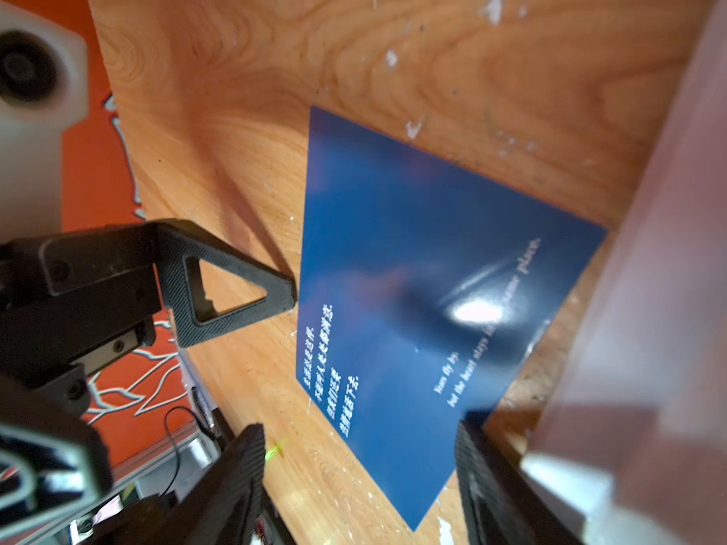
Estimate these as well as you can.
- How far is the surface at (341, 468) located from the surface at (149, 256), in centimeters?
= 15.5
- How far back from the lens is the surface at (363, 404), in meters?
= 0.140
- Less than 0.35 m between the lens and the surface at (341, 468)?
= Yes.
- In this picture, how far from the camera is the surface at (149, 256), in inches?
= 6.6
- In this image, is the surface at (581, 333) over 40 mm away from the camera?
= Yes.
